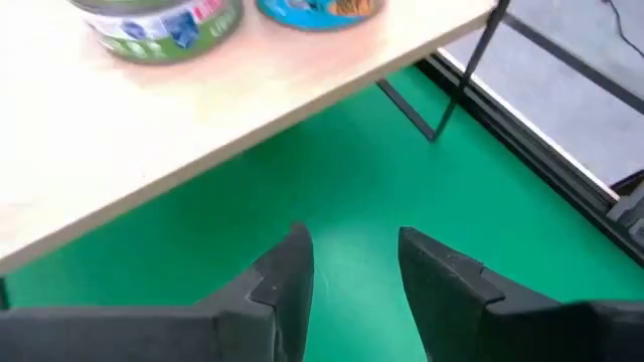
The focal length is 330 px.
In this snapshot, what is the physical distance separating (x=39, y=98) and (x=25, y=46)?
4.0 cm

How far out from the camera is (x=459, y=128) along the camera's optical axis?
33.2 cm

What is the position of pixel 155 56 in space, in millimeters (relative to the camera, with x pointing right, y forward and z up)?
(-84, 161, 61)

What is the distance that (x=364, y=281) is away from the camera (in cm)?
26.9

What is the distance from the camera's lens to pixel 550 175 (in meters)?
0.297

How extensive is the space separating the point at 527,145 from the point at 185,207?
1.061ft

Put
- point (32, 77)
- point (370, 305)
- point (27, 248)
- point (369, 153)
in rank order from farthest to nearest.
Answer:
point (369, 153), point (370, 305), point (32, 77), point (27, 248)

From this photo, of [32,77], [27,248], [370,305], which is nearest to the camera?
[27,248]

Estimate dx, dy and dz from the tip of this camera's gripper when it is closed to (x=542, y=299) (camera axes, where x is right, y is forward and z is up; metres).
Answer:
(0.030, -0.049, -0.004)

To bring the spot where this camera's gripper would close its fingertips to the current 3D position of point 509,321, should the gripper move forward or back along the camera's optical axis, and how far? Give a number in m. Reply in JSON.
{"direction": "back", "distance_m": 0.058}

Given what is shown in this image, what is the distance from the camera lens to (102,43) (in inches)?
6.90

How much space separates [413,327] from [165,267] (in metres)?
0.208

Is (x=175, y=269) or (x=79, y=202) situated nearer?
(x=79, y=202)

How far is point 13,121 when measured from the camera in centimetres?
15.4

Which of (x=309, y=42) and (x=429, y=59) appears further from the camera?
(x=429, y=59)

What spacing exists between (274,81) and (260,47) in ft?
0.083

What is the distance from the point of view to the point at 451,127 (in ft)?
1.090

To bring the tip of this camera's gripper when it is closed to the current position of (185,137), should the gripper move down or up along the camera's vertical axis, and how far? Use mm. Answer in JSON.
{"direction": "up", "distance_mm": 38}

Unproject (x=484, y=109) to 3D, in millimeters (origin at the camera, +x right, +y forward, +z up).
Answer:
(158, 324, 71)

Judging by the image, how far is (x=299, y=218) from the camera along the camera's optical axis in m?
0.292

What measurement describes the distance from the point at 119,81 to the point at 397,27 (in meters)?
0.149

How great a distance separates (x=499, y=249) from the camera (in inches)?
10.98

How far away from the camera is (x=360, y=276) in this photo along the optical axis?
270 millimetres

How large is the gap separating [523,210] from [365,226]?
144 mm

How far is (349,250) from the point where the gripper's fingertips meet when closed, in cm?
17.6

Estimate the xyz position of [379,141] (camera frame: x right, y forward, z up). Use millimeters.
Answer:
(54, 328, 39)

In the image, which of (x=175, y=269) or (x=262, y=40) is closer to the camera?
(x=262, y=40)
